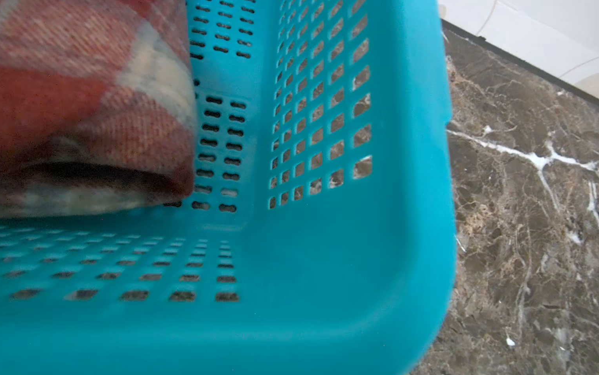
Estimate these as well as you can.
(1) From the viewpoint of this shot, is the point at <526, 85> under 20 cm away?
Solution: no
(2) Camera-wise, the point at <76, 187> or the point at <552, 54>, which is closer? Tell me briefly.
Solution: The point at <76, 187>.
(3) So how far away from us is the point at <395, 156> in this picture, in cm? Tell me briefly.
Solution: Looks like 7.3 cm.
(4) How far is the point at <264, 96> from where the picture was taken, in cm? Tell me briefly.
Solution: Approximately 17.1 cm.
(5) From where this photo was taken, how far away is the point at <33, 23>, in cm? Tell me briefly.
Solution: Depth: 8.9 cm.
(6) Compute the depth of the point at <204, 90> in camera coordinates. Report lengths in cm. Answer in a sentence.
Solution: It's 16.2 cm away.
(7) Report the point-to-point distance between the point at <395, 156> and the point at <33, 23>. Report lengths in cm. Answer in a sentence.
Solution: My estimate is 13.2 cm.
